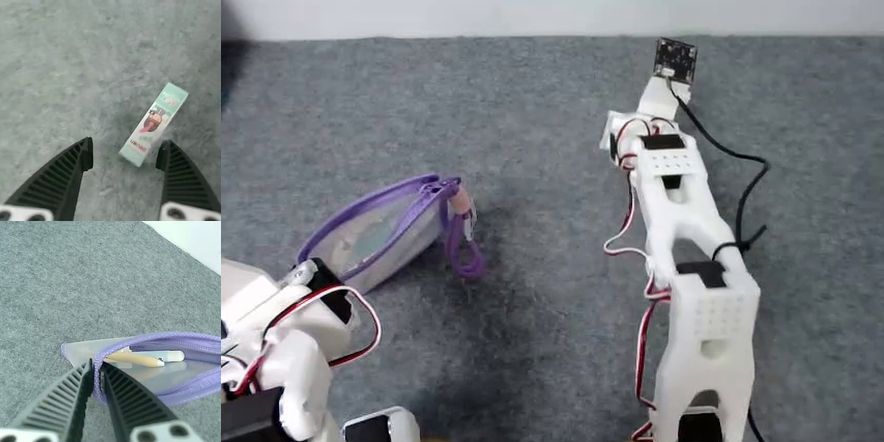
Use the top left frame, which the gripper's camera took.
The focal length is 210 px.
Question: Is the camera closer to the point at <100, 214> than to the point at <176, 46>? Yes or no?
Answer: Yes.

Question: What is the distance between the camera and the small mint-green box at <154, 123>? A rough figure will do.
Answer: 15 cm.

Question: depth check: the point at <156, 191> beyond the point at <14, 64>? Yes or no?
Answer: No.

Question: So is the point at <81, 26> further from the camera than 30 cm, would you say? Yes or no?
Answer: No.

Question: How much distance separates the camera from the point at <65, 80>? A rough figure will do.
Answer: 18 cm.

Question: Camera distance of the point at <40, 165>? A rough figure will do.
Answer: 16 cm.

